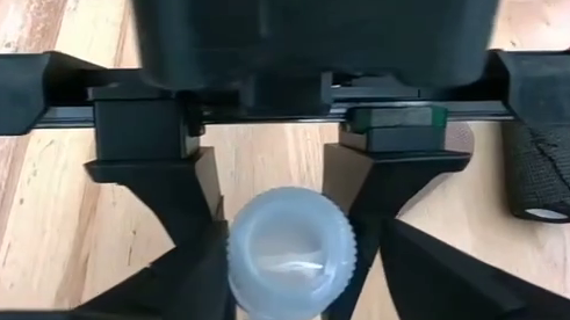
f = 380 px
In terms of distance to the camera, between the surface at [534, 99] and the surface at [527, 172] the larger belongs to the surface at [527, 172].
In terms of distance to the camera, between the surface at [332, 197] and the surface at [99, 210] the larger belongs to the surface at [99, 210].
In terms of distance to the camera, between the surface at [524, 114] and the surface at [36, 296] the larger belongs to the surface at [36, 296].
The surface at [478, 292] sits 6.5 cm from the camera.
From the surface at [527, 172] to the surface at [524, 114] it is 17.5 cm.
